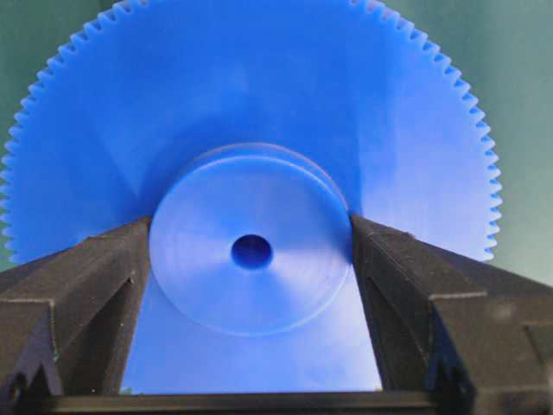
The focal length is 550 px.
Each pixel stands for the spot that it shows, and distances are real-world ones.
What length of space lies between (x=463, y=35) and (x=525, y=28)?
26 mm

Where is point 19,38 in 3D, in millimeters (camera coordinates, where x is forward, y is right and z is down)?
(238, -108, -72)

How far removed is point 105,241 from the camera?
5.40 inches

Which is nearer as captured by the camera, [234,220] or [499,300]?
[499,300]

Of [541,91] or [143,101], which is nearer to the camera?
[143,101]

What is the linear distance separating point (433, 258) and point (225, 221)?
6.6 centimetres

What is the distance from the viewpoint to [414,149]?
183mm

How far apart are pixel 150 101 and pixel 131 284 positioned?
0.203 feet

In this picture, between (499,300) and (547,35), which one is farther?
(547,35)

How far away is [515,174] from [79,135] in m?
0.189

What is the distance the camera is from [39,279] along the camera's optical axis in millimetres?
110

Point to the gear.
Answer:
(260, 130)

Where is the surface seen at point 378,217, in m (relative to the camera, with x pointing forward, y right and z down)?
(0.191, 0.039, 0.005)

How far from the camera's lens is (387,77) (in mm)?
175

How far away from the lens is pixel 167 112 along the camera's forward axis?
0.177 m

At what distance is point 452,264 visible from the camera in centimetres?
11.5

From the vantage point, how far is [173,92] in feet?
0.572

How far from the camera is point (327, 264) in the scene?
168 mm
